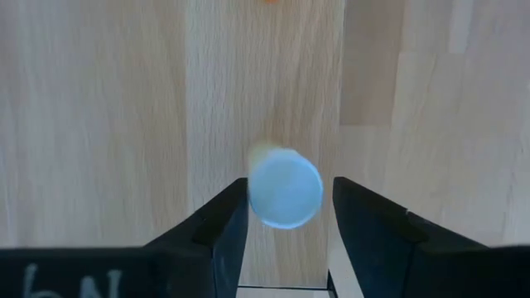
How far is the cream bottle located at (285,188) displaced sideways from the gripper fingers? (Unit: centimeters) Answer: 0.3 centimetres left
